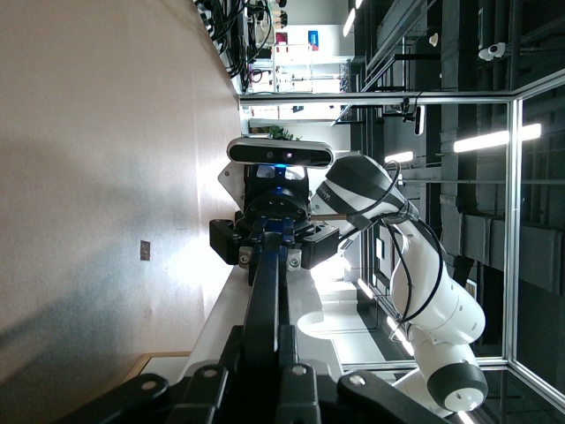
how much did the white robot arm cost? can't tell from the photo
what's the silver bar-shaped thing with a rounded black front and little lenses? looks like a depth camera
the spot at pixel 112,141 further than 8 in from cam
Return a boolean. True
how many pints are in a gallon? there are 8 pints in a gallon.
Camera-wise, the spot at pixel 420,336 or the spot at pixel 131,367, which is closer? The spot at pixel 420,336 and the spot at pixel 131,367 differ in depth, and the closer of them is the spot at pixel 131,367.
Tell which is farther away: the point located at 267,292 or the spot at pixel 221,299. Out of the point located at 267,292 and the spot at pixel 221,299, the one further from the camera is the spot at pixel 221,299.
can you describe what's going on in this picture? it's a sideways view of an indoor workspace, with a black gripper reaching in from the bottom edge. a white and grey robot arm with black cables is on the right, along with a metal frame and a dark ceiling with bright lights. a big plain brownish surface fills the left side.
